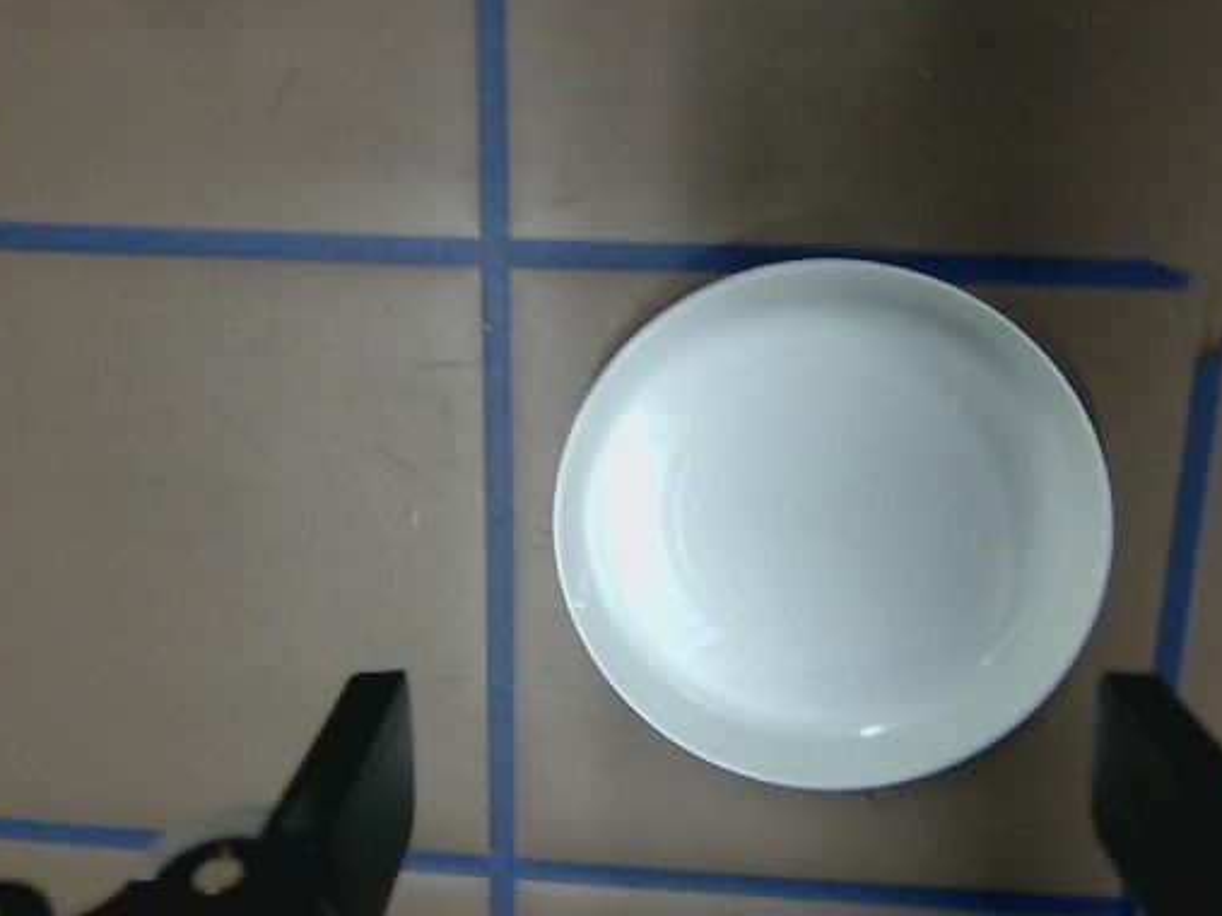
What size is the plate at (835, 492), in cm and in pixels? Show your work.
Actual size ≈ 17.8 cm
Edges: (555, 525), (1112, 525)
Apparent size = 1112 - 555 = 557 px
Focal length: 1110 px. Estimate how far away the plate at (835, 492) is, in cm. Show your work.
Distance from the camera = focal length × actual size / apparent size = 1110 × 17.8 / 557 = 35.5 cm
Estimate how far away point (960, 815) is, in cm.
39.0
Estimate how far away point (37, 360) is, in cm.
38.1
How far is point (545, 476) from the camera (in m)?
0.37
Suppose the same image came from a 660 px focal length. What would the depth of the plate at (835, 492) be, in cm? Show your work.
Distance from the camera = focal length × actual size / apparent size = 660 × 17.8 / 557 = 21.1 cm
